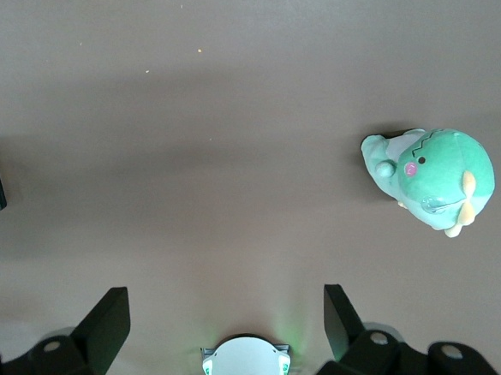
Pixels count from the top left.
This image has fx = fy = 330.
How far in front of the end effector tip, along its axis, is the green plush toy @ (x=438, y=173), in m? 0.213 metres
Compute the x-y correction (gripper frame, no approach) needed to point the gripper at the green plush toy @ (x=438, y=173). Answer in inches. right 9.0 inches; up 1.3 inches
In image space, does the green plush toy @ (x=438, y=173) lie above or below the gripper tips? above
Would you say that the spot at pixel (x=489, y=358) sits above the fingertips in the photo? no
